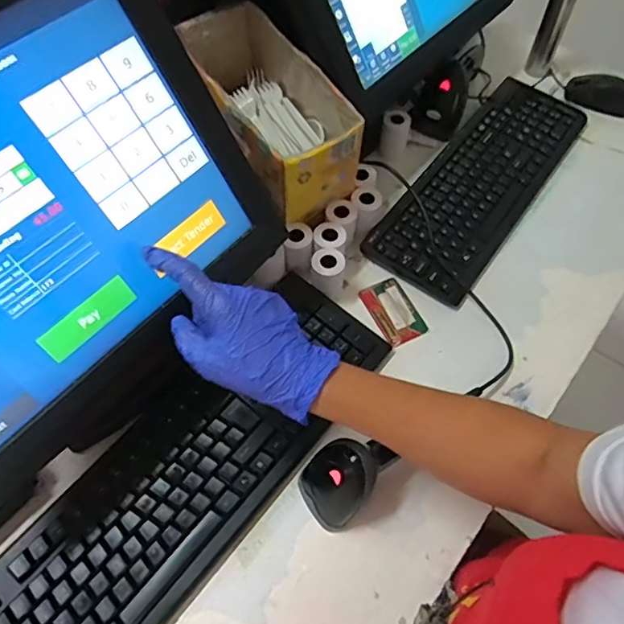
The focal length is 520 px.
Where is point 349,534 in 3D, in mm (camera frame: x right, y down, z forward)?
(36, 213, 493)

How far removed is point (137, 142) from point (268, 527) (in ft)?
1.199

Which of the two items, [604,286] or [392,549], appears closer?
[392,549]

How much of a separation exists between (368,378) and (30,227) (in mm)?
274

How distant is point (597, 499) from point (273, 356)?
23.0 cm

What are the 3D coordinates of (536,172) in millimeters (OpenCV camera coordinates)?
(312, -193, 721)

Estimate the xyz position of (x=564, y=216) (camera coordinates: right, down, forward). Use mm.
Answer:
(345, -130, 705)

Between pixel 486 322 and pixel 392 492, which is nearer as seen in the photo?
pixel 392 492

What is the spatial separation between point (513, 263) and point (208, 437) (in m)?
0.420

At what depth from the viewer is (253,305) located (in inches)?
15.57

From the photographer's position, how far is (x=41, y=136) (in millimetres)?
375

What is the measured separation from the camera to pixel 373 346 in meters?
0.581

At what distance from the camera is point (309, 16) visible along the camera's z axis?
0.547 metres

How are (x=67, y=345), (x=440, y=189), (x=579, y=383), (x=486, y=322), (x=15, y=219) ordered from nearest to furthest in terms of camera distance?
(x=15, y=219), (x=67, y=345), (x=486, y=322), (x=440, y=189), (x=579, y=383)

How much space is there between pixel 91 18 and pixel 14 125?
0.318 feet

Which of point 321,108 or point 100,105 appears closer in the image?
point 100,105

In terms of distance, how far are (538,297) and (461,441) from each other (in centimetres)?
31.1

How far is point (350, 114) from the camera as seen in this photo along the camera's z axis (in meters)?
0.558

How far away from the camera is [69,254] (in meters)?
0.402

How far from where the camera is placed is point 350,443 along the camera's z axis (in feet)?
1.504

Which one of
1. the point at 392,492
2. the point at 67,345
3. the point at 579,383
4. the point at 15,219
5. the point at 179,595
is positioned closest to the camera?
the point at 15,219

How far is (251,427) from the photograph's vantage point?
0.522 meters

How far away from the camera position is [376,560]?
1.583 ft
